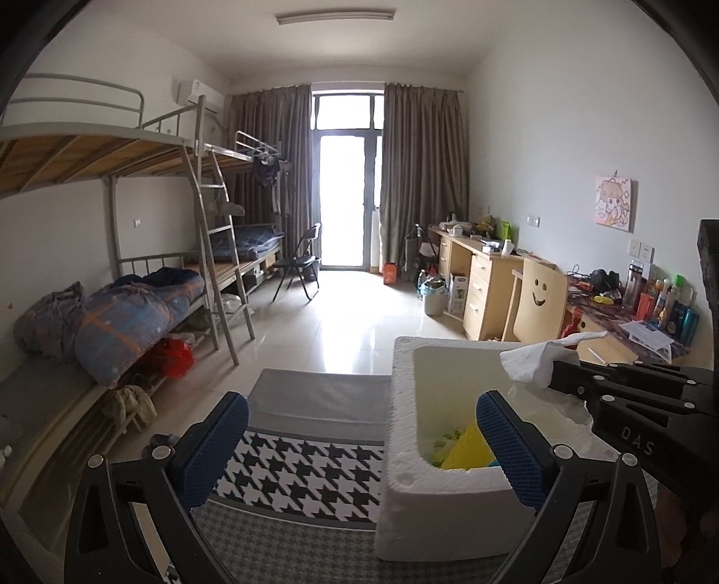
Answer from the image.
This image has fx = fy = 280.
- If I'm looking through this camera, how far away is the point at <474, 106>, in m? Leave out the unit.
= 2.63
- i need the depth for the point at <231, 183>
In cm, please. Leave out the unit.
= 329
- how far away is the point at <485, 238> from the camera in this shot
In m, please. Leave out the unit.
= 2.49
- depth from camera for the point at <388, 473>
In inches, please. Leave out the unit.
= 5
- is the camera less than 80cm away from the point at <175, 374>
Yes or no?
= no
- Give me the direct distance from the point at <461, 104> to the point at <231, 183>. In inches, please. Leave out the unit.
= 135
